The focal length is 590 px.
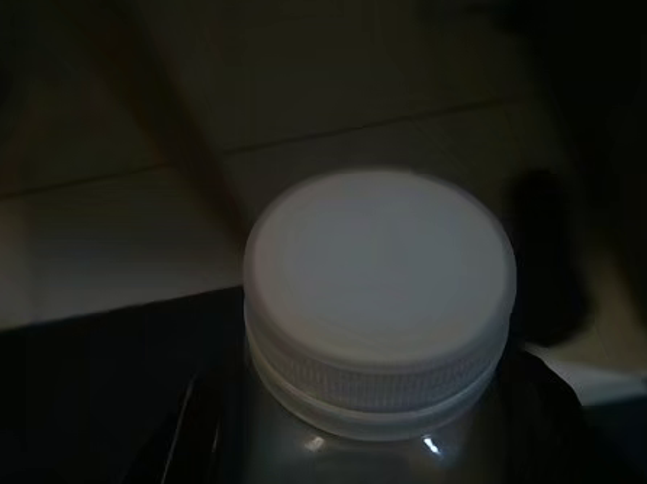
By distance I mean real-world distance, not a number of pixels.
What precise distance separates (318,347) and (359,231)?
2.0 cm

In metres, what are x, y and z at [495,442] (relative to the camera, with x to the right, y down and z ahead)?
(0.025, 0.030, 0.087)

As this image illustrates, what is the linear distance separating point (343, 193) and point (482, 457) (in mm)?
43

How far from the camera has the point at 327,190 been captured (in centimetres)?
8.8

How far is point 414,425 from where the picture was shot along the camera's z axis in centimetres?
7.5

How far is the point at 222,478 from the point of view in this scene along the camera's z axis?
0.076m

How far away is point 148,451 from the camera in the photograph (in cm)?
7.8

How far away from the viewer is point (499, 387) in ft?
0.296

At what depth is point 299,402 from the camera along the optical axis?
0.074 meters

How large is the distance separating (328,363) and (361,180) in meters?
0.033

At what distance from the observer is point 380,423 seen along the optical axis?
0.240 ft

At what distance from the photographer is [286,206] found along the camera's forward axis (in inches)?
3.37

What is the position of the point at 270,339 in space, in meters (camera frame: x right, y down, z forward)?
(-0.007, 0.012, 0.073)
